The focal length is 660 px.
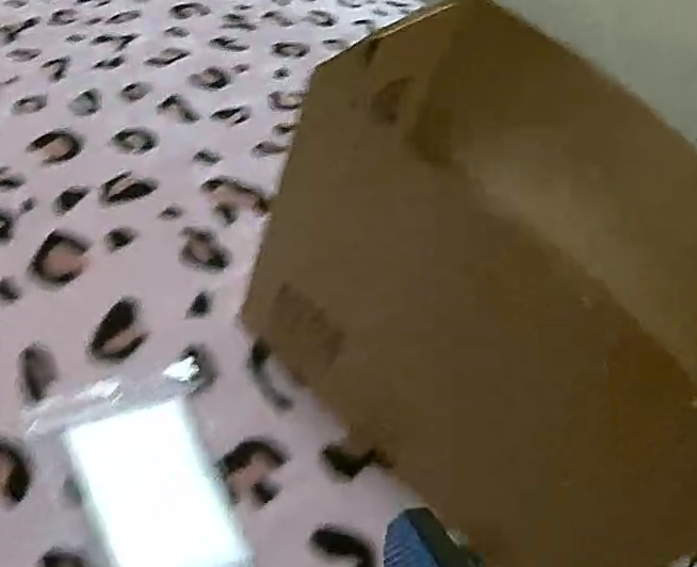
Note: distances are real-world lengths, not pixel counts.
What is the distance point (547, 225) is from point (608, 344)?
0.548 feet

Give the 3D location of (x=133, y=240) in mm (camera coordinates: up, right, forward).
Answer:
(26, -123, 363)

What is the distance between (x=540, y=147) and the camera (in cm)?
33.8

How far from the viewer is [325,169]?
0.793 ft

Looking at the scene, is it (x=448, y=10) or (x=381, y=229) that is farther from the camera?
(x=448, y=10)

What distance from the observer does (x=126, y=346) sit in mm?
321

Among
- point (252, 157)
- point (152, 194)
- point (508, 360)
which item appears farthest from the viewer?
point (252, 157)

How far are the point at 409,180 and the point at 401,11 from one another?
0.519 meters

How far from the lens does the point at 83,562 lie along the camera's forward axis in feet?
0.828

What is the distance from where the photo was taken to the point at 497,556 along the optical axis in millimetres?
304

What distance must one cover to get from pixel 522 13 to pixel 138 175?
1.046 metres

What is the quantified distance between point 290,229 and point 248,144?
0.186 meters

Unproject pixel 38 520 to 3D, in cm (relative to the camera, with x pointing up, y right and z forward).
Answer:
(-10.7, -13.6, 25.6)

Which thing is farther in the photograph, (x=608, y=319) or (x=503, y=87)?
(x=503, y=87)

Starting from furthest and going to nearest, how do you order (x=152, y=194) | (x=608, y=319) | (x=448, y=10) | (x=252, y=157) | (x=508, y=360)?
(x=252, y=157)
(x=152, y=194)
(x=448, y=10)
(x=508, y=360)
(x=608, y=319)

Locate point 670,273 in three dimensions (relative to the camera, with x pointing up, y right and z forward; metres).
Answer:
(0.009, 0.175, 0.322)

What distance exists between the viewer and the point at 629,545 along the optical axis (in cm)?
23.8

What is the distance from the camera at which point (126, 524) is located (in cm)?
24.4

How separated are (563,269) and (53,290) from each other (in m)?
0.263

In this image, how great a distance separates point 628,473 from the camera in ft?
0.722

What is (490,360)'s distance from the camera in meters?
0.239

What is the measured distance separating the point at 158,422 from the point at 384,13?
52.1 cm
